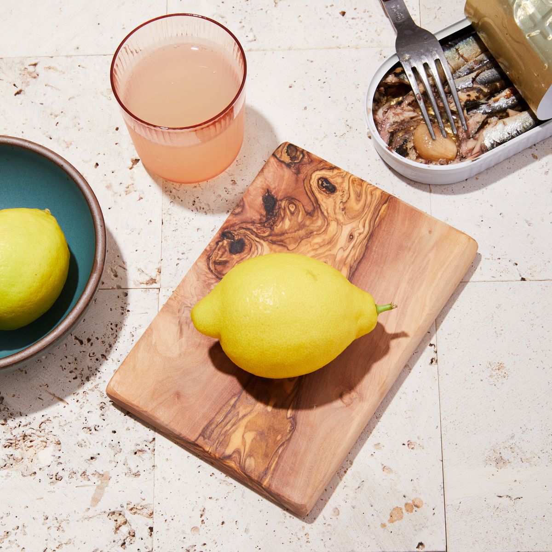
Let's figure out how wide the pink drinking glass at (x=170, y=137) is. 6.3 cm
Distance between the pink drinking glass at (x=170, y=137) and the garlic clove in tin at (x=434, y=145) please 13.9 cm
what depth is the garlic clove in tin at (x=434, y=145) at 47.1 cm
